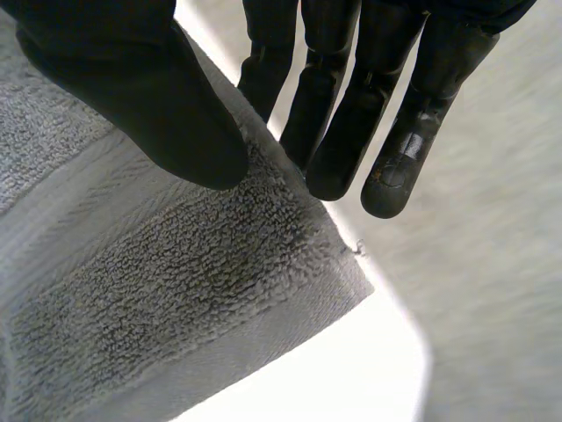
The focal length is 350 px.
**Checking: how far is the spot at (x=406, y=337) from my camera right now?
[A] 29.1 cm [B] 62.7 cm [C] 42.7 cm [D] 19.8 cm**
B

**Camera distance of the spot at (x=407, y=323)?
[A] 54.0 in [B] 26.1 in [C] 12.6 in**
B

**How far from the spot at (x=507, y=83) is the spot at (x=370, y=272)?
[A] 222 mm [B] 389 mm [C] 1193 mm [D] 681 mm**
B

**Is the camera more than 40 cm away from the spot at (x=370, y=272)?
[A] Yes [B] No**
A

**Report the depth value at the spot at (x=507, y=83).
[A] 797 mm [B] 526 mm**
B

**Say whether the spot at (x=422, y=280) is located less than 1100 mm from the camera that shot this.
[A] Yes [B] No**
A

